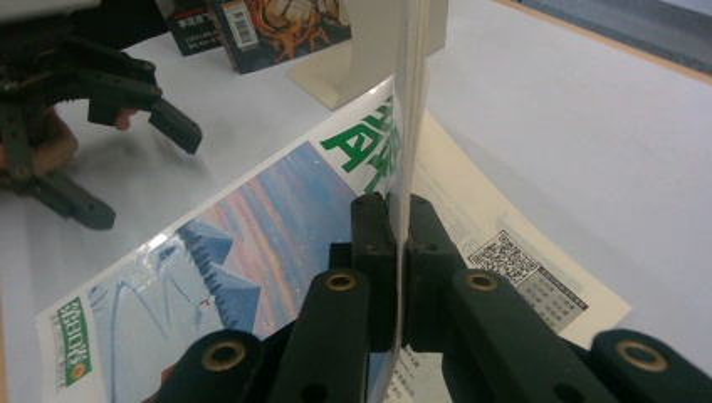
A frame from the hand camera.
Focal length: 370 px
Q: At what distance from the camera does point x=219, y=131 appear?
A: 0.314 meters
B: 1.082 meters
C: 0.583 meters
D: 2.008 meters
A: A
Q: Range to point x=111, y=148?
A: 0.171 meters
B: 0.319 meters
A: B
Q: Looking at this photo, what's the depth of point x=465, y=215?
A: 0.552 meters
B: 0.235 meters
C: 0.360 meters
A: B
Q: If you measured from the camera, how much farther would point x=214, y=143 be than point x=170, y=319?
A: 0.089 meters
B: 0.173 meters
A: A
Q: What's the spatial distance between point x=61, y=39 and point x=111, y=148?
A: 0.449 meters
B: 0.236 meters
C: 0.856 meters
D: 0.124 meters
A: D
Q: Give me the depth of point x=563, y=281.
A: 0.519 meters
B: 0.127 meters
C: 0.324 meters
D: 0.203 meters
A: D
